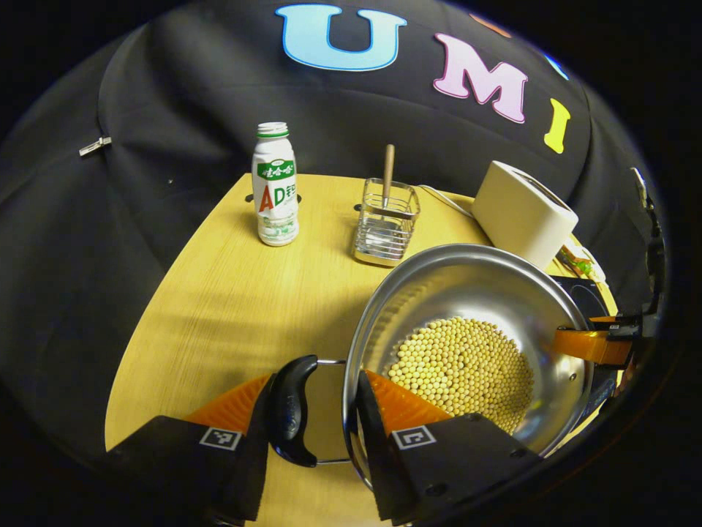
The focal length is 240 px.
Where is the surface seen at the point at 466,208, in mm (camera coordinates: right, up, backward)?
(303, 160, -544)

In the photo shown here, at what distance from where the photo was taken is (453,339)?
207 mm

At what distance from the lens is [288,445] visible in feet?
0.237

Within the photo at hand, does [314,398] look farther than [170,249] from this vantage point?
No

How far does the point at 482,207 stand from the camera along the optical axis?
1.578 feet

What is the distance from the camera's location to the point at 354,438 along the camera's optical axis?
8.3 centimetres

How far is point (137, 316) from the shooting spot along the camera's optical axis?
45.3cm

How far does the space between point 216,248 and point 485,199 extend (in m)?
0.555

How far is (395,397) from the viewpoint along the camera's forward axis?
100mm

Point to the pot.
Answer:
(470, 293)

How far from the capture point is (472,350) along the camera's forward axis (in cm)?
20.1

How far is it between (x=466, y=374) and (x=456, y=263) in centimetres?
11.9

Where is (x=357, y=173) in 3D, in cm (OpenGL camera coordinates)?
(2.4, 30.3, -65.7)

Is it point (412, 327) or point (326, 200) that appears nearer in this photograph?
point (412, 327)

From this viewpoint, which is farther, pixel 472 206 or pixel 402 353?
pixel 472 206

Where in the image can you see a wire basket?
(381, 227)

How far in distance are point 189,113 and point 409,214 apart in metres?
0.591

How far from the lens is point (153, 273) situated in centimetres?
50.4

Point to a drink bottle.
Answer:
(274, 187)

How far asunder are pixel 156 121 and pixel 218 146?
211 millimetres
